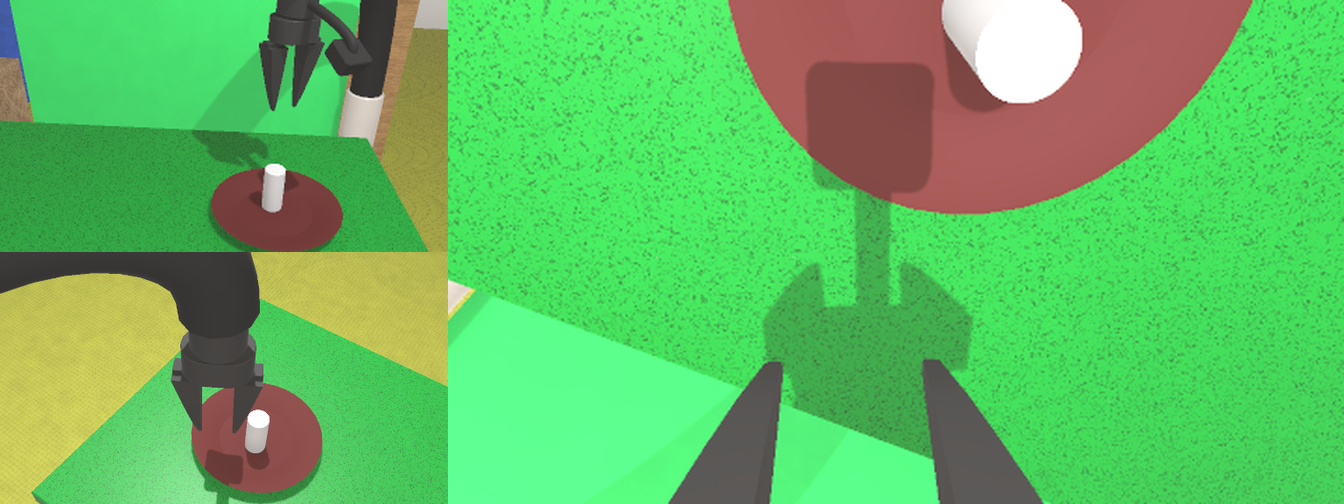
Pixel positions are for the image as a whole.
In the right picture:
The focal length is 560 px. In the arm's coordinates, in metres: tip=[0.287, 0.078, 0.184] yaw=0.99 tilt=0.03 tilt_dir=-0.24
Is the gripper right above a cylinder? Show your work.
Cylinder: at (1011, 34)
Spot straight below the gripper: (847, 176)
Gap right in the image ≈ 0.048 m
Gap up in the image ≈ 0.071 m
Image right, in the arm's axes = (cos(yaw), sin(yaw)) = (cos(0.99), sin(0.99)) = (0.549, 0.836)
Image up, in the arm's axes = (-sin(yaw), cos(yaw)) = (-0.836, 0.549)
Move = gap right × image right + gap up × image up = 0.048 × (0.549, 0.836) + 0.071 × (-0.836, 0.549) = (-0.033, 0.079) m
Goal = tip + move = (0.287, 0.078) + (-0.033, 0.079) = (0.254, 0.157) m
Distance to move = √((-0.033)² + 0.079²) = 0.086 m
Lined up (within 0.02 m)? 0.086 ≥ 0.02, so no
